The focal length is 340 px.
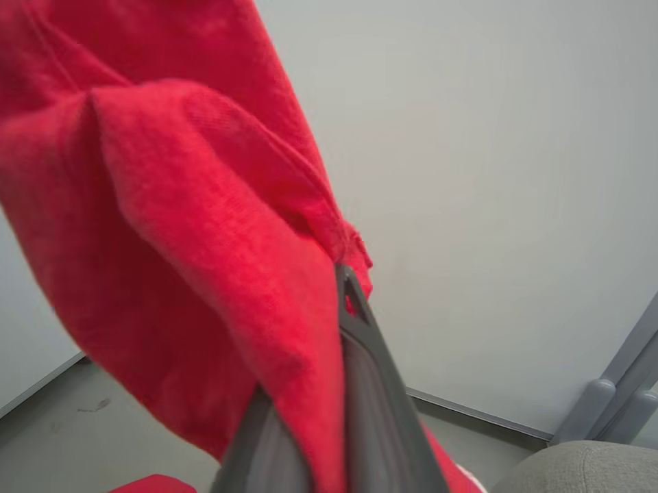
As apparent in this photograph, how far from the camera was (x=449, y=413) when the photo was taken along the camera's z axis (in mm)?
741

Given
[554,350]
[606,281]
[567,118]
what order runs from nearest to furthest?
[567,118] < [606,281] < [554,350]

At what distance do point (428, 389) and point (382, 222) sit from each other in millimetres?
365

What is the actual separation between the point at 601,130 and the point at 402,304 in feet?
1.281

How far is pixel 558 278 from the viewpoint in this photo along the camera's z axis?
528mm

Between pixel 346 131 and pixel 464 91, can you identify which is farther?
pixel 346 131

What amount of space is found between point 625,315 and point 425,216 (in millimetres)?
341

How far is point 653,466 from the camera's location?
0.312m

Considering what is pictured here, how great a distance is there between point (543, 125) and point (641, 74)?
118 mm

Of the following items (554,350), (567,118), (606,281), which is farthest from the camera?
(554,350)

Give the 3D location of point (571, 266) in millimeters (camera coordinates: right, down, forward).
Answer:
(371, 30, 515)

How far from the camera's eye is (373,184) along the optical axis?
0.555m

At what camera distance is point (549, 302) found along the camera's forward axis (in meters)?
0.546

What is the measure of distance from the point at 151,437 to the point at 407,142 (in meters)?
0.694

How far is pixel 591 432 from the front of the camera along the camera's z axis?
23.49 inches

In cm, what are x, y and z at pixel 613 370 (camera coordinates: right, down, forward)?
(47.5, 20.6, 55.6)

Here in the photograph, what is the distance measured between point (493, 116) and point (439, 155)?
0.087 m

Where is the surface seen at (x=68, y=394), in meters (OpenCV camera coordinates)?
(-0.537, 0.307, 0.656)

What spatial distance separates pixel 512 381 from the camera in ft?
2.032

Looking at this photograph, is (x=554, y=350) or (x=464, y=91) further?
(x=554, y=350)

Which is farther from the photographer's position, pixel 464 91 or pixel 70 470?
pixel 70 470

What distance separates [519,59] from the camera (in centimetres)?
43.3

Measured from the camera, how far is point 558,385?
0.595 meters
